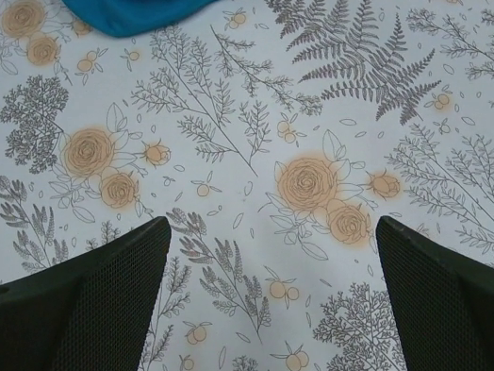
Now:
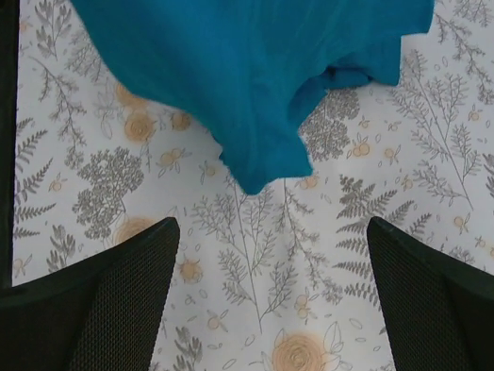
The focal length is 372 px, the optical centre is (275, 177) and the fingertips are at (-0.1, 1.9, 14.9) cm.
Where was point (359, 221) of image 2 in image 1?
[305, 31]
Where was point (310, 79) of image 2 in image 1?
out of view
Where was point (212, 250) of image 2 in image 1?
[170, 124]
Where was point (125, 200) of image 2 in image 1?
[59, 121]
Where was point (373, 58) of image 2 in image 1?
out of view
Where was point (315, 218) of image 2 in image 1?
[259, 48]
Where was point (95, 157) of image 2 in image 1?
[9, 97]
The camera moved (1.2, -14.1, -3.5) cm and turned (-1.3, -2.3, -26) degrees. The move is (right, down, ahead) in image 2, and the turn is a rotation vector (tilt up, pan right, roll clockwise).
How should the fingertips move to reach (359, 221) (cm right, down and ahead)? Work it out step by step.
Match in image 1: (305, 31)
Lens distortion: small
Corrected for the turn = (305, 31) rotated by (1.3, 2.3, 26) degrees = (384, 52)
Disparity in y = 52 − 221 = -169 px
Pixels from centre = 52 − 177 = -125 px
Depth = (focal length × move down − pixels from centre × move ahead) / disparity = (372 × (-14.1) − (-125) × (-3.5)) / (-169) = (-5245.2 − 437.5) / (-169) = -5682.7 / (-169) = 33.6 cm
Right of the camera = (x − centre x) × depth / focal length = (359 − 275) × 33.6 / 372 = 7.6 cm
Down from the camera = (y − centre y) × depth / focal length = (221 − 177) × 33.6 / 372 = 4.0 cm
From the fingertips = (right, down, depth) − fingertips = (7.6, 4.0, 33.6) − (-0.1, 1.9, 14.9) = (7.7, 2.1, 18.7) cm
Between the fingers? no
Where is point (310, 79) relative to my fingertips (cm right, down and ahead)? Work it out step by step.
Match in image 1: out of view, so can't triangulate
Depth by eye ≈ 34.4 cm
Right of the camera = (x − centre x) × depth / focal length = (310 − 275) × 34.4 / 372 = 3.2 cm
Down from the camera = (y − centre y) × depth / focal length = (79 − 177) × 34.4 / 372 = -9.1 cm
From the fingertips = (right, down, depth) − fingertips = (3.2, -9.1, 34.4) − (-0.1, 1.9, 14.9) = (3.3, -11.0, 19.5) cm
Between the fingers? no
